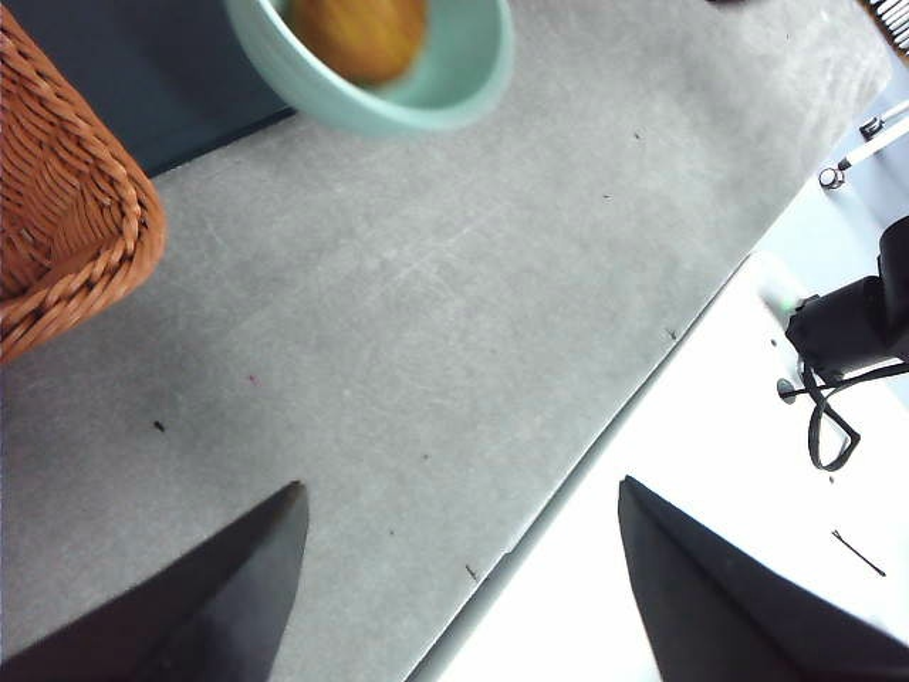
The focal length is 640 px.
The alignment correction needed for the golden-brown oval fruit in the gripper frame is two inches to the left and four inches up.
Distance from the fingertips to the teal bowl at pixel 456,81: ten inches.
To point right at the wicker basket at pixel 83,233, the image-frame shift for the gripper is up.
